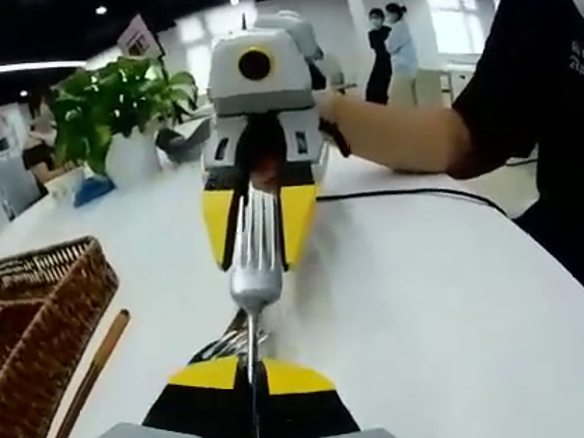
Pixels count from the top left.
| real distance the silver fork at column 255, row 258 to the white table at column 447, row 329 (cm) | 11.9 |
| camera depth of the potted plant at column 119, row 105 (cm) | 49.7 |
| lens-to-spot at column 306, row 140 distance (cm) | 19.9 |
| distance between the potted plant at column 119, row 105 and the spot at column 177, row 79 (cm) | 16.9 |
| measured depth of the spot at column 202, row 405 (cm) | 6.9 |
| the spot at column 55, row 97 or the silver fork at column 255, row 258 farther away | spot at column 55, row 97 |
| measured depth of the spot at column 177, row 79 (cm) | 60.6 |
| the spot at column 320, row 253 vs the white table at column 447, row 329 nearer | white table at column 447, row 329 |
